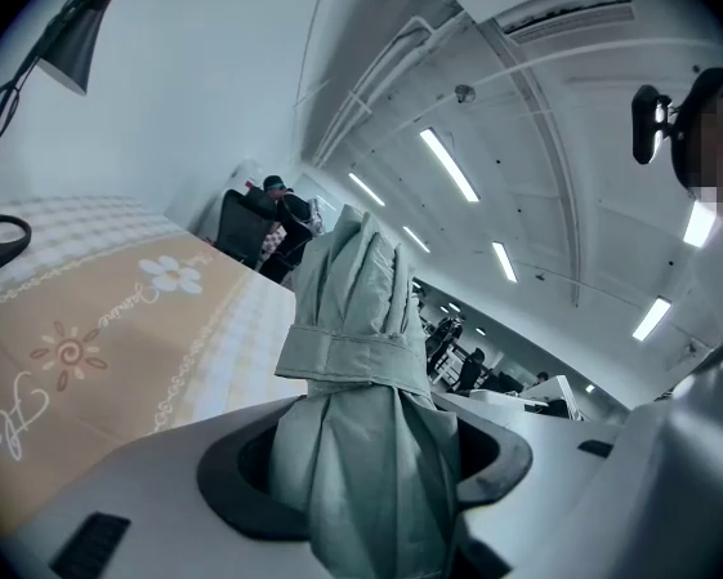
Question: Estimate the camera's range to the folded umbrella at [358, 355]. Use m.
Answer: around 0.09 metres

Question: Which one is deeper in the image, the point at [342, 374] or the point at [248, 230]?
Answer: the point at [248, 230]

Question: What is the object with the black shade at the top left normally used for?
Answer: Lighting up a desk or table

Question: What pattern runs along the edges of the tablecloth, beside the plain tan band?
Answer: A checked pattern

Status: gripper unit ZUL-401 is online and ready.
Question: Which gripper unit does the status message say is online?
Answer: ZUL-401

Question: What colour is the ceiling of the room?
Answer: The ceiling is white.

